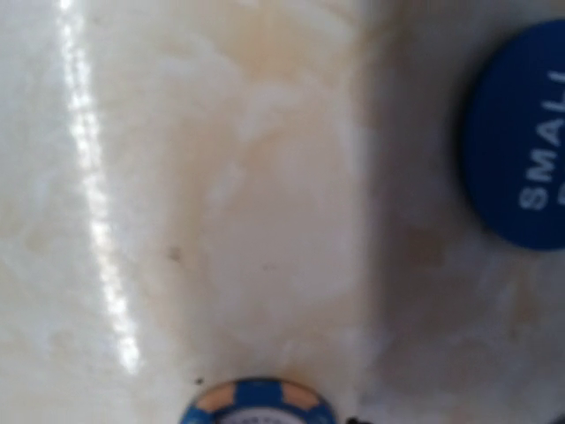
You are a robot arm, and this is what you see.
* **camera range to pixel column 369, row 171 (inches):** 3.3
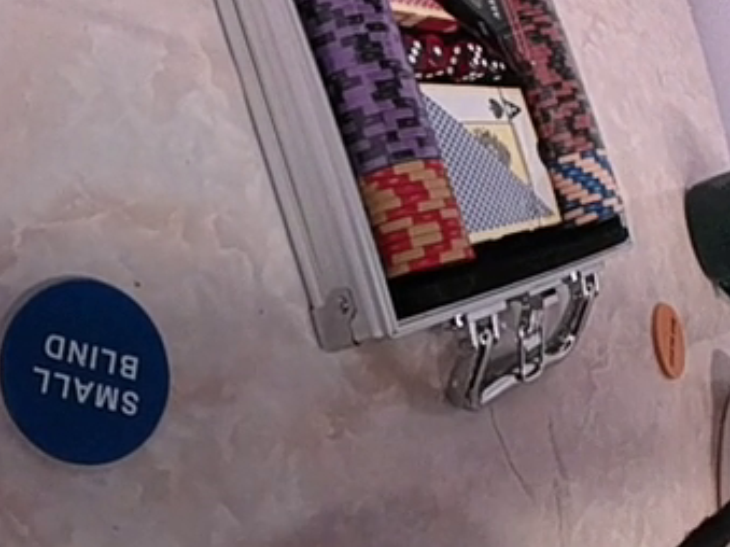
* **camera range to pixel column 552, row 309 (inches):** 13.9
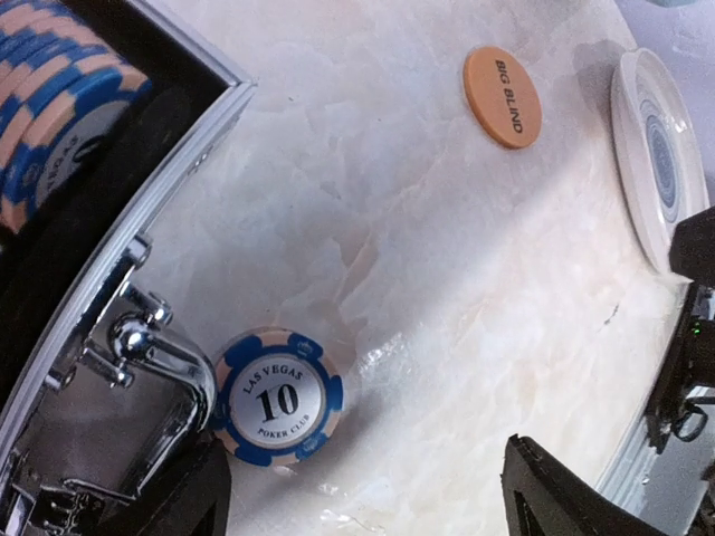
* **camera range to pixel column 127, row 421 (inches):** 3.4
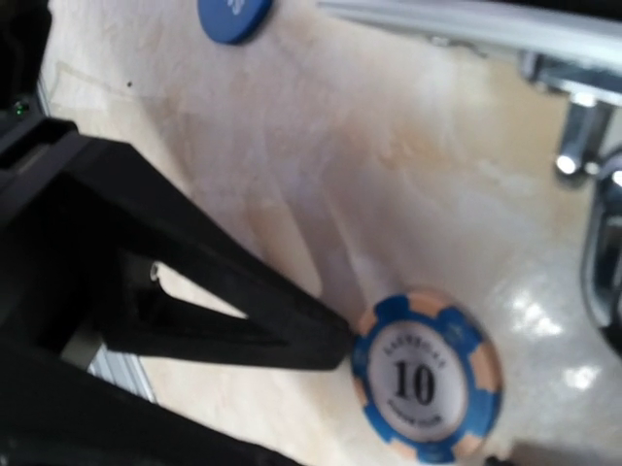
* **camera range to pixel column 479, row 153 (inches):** 3.7
